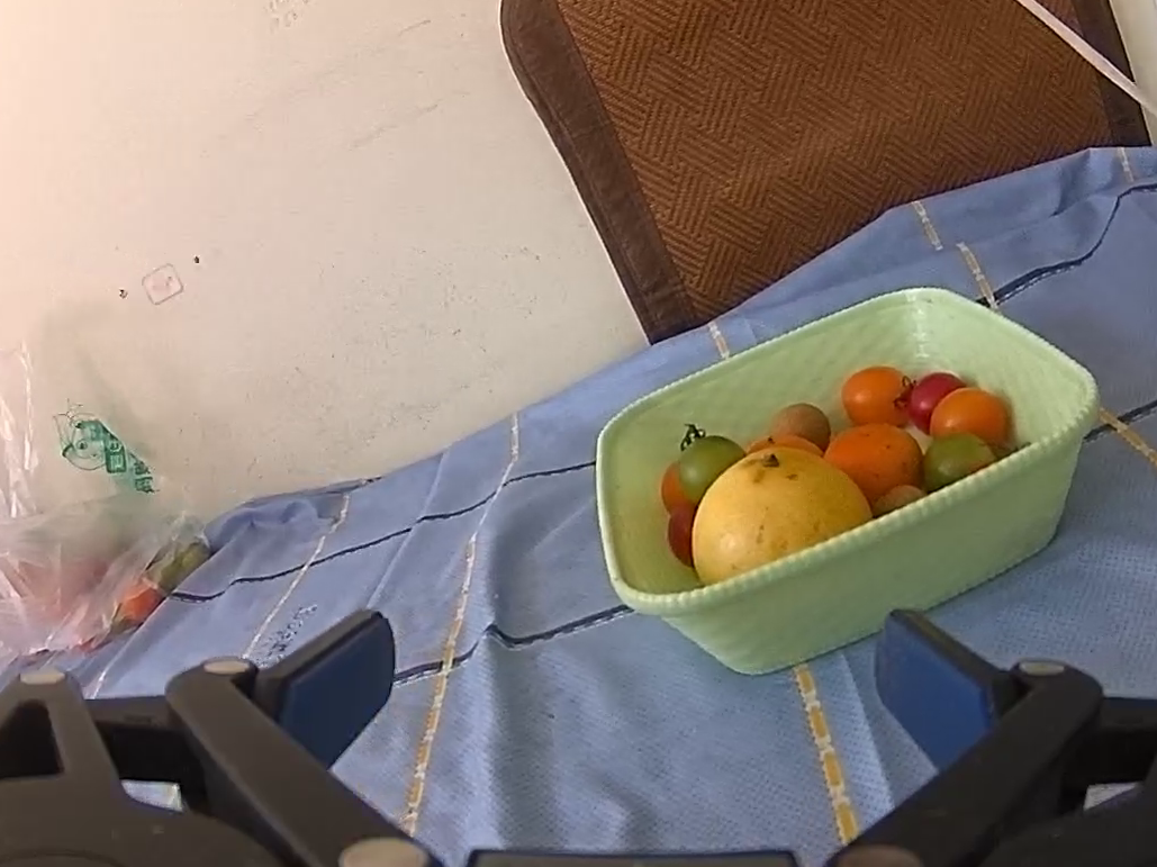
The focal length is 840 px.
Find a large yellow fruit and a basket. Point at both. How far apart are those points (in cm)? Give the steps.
Large yellow fruit: at (784, 499), depth ≈ 26.3 cm
Basket: at (828, 596), depth ≈ 24.7 cm
Offset across the image ≈ 3.1 cm
Depth offset = 26.3 − 24.7 = 1.6 cm
Distance = √(offset across the image² + depth offset²) = √(3.1² + 1.6²) = 3.5 cm
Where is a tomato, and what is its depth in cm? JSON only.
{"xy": [972, 408], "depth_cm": 30.5}
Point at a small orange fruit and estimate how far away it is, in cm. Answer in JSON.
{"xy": [884, 459], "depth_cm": 29.9}
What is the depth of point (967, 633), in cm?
24.9
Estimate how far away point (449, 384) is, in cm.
59.6
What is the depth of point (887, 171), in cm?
50.4
